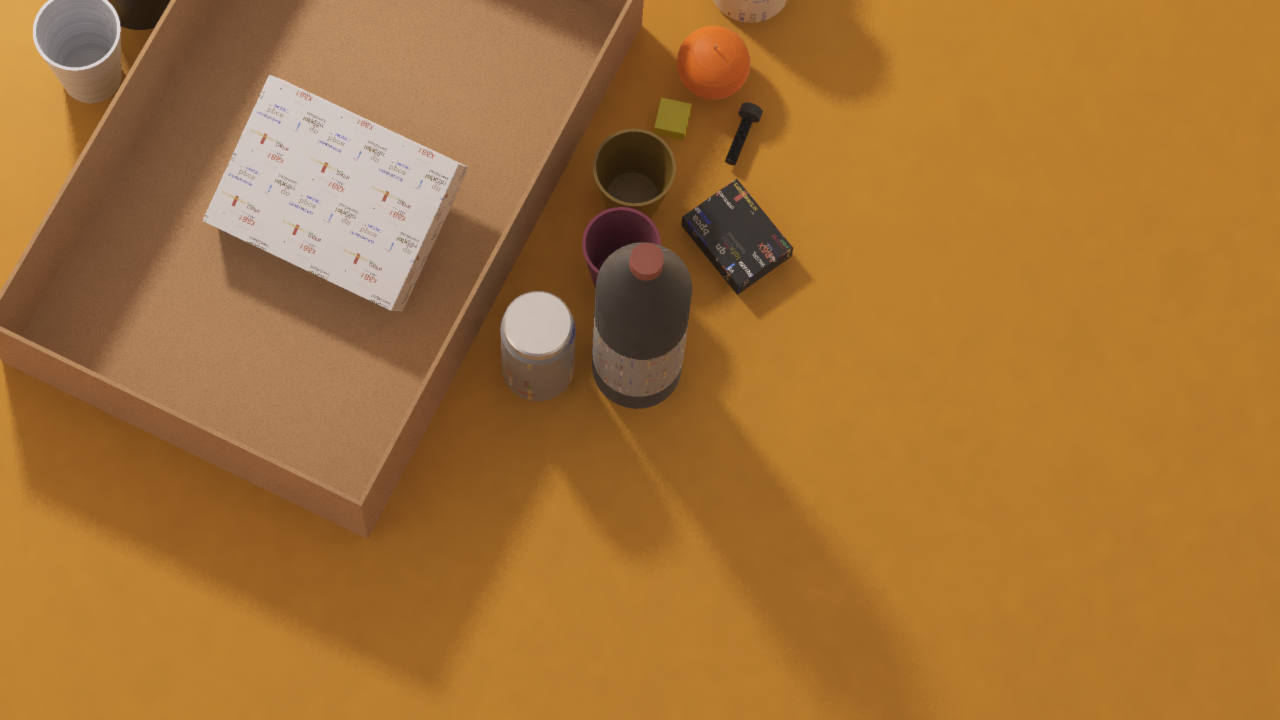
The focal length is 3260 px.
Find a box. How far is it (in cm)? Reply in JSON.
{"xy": [737, 236], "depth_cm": 320.7}
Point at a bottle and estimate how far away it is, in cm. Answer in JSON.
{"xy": [640, 324], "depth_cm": 294.8}
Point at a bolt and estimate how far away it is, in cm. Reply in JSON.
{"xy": [748, 118], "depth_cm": 325.7}
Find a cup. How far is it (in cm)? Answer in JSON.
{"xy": [81, 46], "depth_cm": 326.2}
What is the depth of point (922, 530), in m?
3.148
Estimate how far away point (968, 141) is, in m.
3.274
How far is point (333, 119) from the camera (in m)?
3.150
